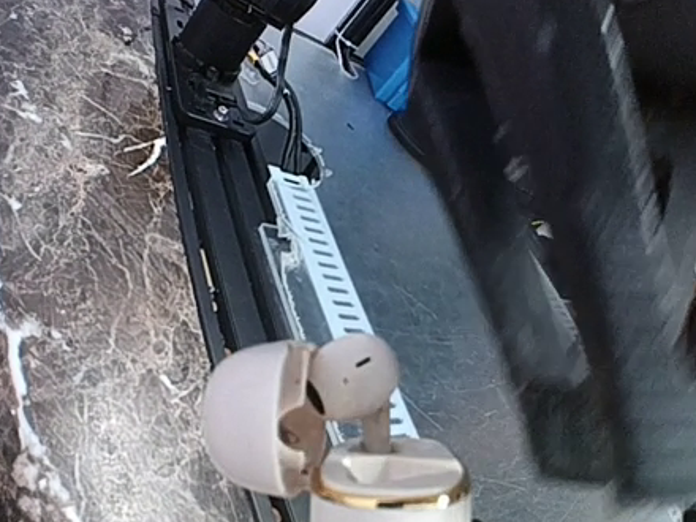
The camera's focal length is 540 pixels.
Input: From where this photo was taken, how far away is the surface at (x=535, y=299) in cm? Format: JSON
Output: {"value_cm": 8.2}
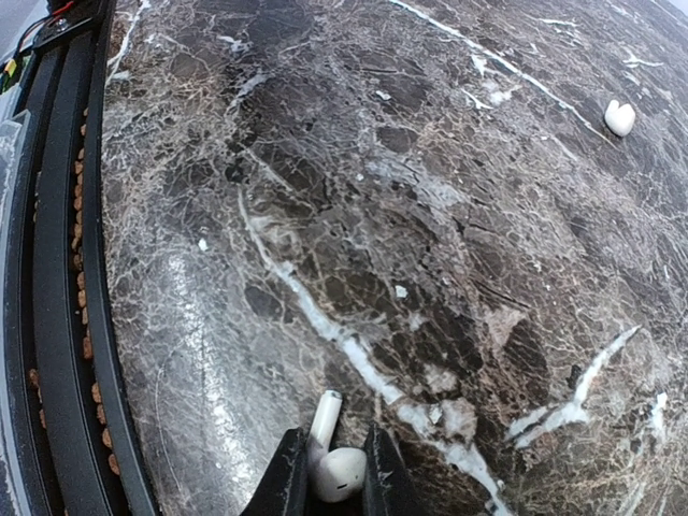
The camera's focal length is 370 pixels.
Input: From where this photo was taken, how far away is the surface at (x=461, y=401) in cm? Format: JSON
Output: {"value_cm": 10.2}
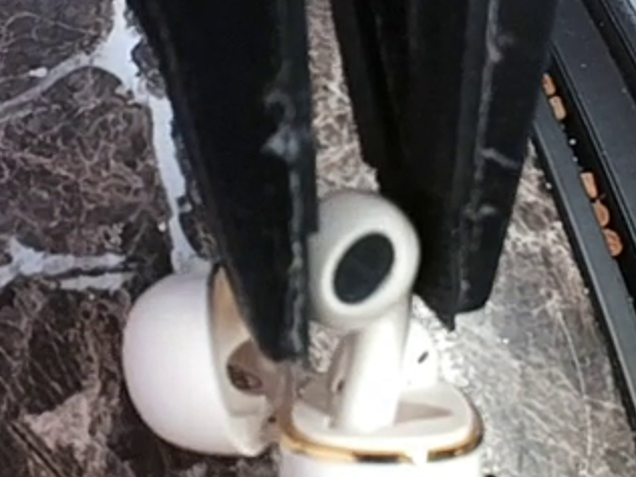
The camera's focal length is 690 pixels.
Input: From where this photo was taken, how far away is the surface at (x=192, y=222) in cm? Format: JSON
Output: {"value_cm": 16.4}
